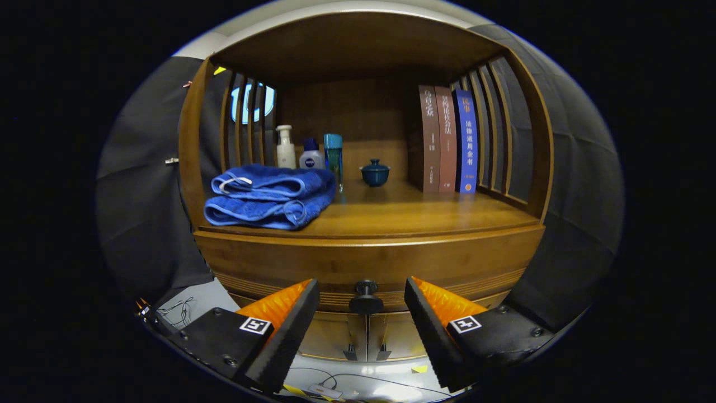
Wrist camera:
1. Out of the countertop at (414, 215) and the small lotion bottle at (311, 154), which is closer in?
The closer one is the countertop.
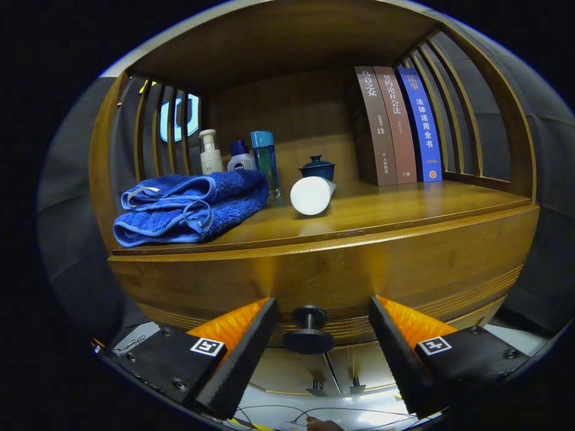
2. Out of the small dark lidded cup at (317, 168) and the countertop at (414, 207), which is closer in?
The closer one is the countertop.
